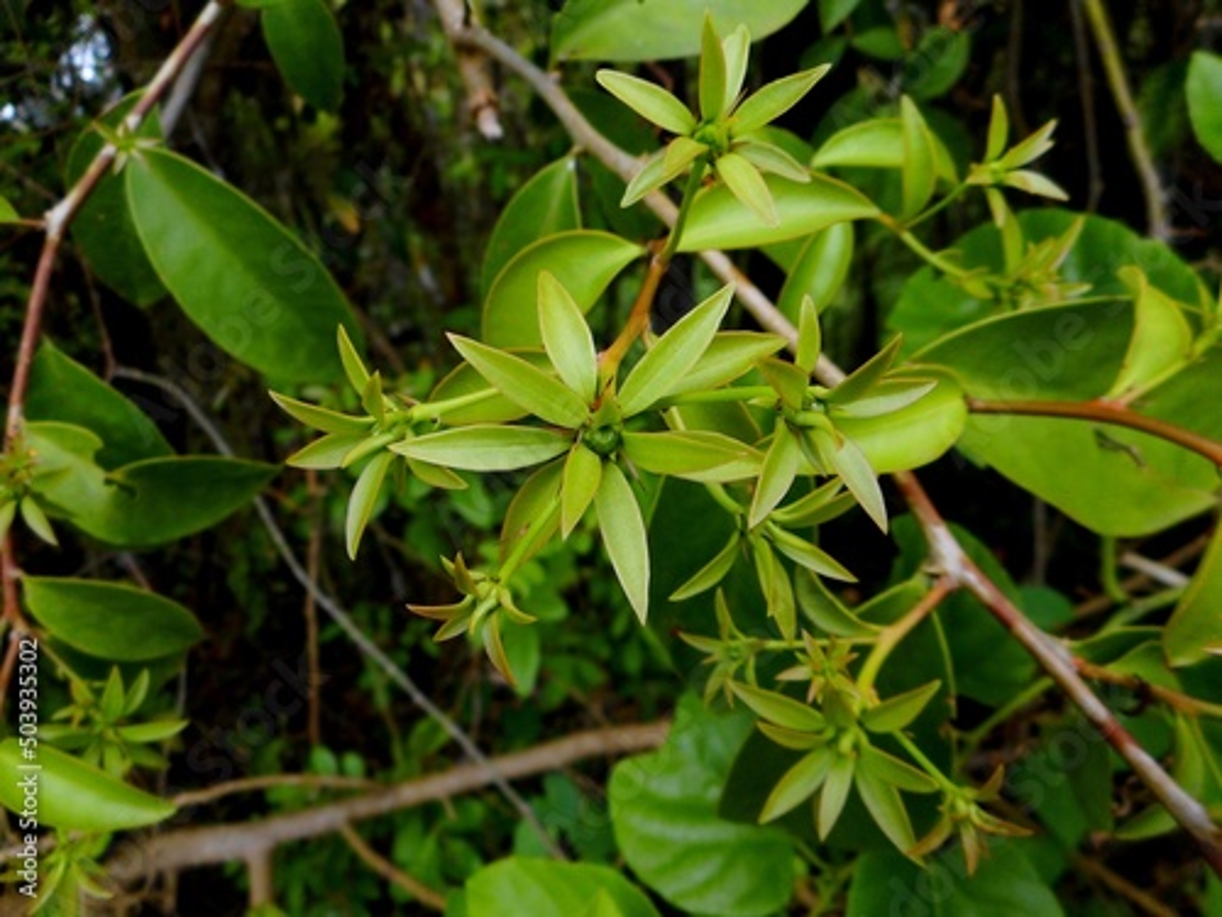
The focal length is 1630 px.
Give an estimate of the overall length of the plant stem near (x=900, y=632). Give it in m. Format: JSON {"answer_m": 0.029}
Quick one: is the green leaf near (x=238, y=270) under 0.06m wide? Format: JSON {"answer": true}
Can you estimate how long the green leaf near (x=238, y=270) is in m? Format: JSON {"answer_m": 0.070}
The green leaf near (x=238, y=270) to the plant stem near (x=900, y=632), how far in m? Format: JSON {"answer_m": 0.175}
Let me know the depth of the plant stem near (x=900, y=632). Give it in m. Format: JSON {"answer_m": 0.343}
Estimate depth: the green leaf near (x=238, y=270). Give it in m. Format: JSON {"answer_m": 0.387}
